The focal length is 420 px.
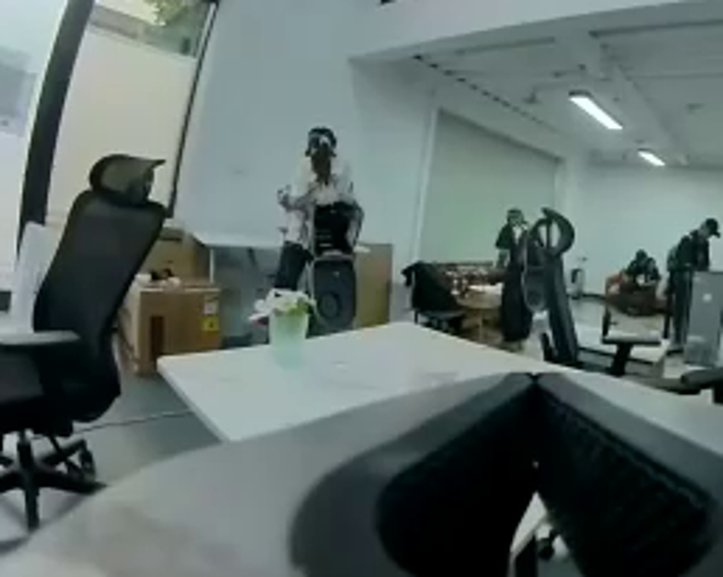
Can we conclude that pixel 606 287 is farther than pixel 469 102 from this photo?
Yes

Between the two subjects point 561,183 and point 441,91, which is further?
point 561,183

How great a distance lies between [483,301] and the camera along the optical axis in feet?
13.787

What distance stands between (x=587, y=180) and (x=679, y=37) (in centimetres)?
316.8

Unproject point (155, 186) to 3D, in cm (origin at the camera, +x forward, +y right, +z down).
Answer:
(313.6, -152.8, -66.1)

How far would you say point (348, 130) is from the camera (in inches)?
138.66

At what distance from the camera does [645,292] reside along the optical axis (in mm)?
4330

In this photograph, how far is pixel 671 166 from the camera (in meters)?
4.019

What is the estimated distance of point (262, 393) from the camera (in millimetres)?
760

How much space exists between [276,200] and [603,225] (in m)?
3.942

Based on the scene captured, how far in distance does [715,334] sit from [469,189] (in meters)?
3.022

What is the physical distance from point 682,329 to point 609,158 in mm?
2390

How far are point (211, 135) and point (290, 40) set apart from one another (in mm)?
956

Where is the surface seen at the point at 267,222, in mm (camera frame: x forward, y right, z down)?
(3372, -724, -478)

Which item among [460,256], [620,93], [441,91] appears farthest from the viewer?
[460,256]

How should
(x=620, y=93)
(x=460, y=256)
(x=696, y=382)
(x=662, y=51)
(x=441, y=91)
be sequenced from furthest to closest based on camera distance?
(x=460, y=256) → (x=441, y=91) → (x=620, y=93) → (x=662, y=51) → (x=696, y=382)

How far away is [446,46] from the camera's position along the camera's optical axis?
8.908 ft

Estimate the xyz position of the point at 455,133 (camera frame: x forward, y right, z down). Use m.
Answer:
(4.213, 0.935, -1.623)

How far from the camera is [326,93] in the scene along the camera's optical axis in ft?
10.924

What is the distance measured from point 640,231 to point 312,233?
411.5cm

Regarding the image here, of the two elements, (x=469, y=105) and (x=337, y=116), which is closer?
(x=337, y=116)

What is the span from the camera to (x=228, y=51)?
9.456 feet

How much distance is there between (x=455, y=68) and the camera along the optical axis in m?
3.677
